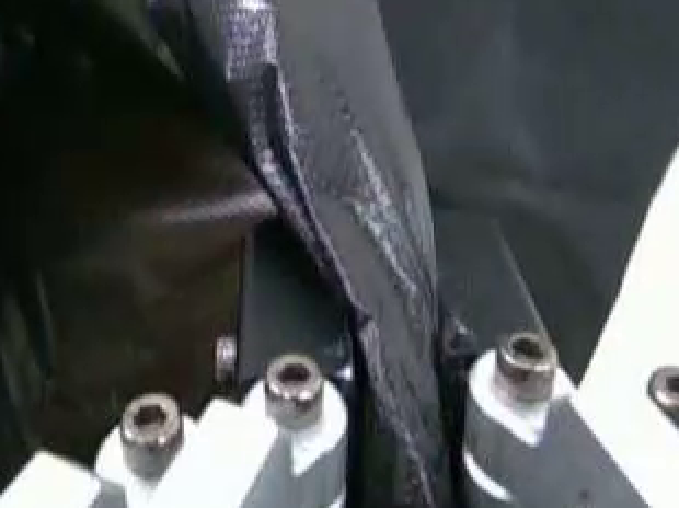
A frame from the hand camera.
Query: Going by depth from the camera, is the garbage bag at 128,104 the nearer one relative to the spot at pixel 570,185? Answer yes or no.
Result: Yes
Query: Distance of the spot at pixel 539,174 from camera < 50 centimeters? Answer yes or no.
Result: Yes
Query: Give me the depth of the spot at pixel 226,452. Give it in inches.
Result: Around 3.1 inches
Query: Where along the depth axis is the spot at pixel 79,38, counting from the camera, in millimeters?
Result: Around 125 millimeters
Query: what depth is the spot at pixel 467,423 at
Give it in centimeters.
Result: Around 9.7 centimeters
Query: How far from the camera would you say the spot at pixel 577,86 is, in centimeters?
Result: Around 32.3 centimeters
